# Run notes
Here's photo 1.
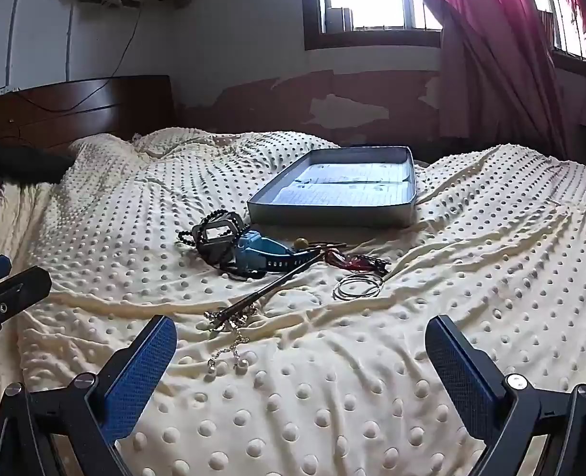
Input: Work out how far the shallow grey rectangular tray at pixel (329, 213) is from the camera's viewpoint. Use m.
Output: 0.40 m
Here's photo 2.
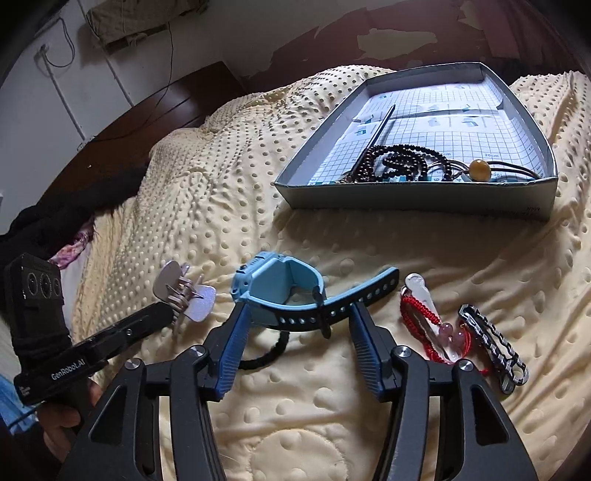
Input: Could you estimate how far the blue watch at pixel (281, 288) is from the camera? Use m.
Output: 0.15 m
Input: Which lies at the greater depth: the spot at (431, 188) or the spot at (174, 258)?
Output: the spot at (174, 258)
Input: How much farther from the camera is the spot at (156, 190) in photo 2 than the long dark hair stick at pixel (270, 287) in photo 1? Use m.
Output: 0.26 m
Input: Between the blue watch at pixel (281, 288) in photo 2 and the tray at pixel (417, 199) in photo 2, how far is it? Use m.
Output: 0.11 m
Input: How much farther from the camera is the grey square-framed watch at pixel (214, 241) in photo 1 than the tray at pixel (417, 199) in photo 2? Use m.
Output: 0.20 m
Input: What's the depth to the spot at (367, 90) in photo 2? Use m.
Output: 0.35 m
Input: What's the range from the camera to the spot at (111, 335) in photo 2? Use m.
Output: 0.10 m
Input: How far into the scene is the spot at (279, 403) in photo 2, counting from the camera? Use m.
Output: 0.10 m
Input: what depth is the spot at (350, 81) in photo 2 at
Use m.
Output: 0.36 m
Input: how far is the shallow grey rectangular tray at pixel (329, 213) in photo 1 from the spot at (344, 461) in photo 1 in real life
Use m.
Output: 0.32 m
